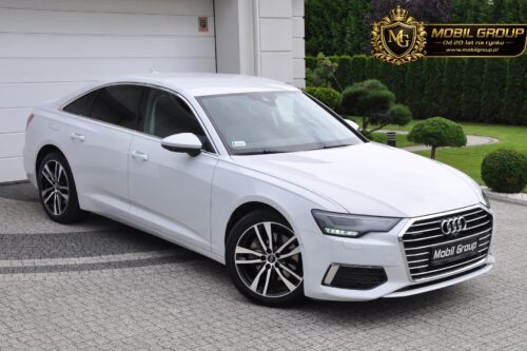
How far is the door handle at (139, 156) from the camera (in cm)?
593.0
